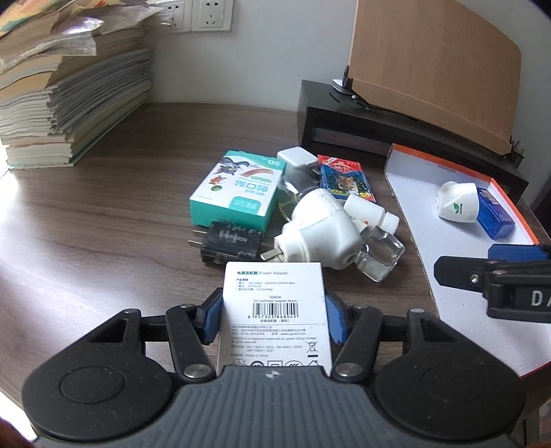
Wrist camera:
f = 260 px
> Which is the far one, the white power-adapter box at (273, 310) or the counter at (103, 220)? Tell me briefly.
Probably the counter.
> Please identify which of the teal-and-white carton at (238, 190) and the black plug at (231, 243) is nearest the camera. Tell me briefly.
The black plug is the nearer one.
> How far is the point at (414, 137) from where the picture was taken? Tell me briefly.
It's about 0.316 meters away.
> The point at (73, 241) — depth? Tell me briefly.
The depth is 0.203 meters.
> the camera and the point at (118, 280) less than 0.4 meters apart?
yes
